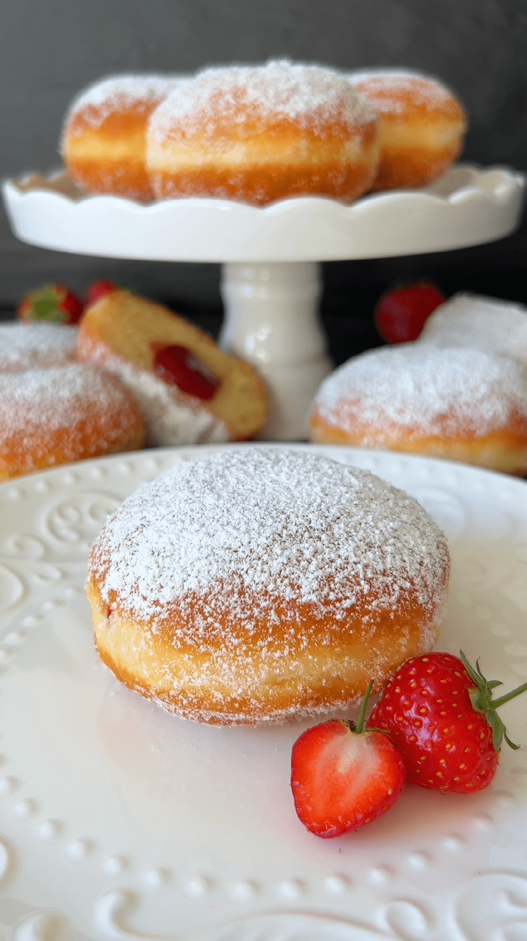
Input: Who's closer to the camera, the halved strawberry near [343, 775] or the cake stand pedestal base?
Output: The halved strawberry
Input: What's the depth to the jam-filled doughnut near [264, 584]?
Output: 0.303 metres
Input: For this image, determine the depth of the spot at [7, 496].
Output: 0.399 metres
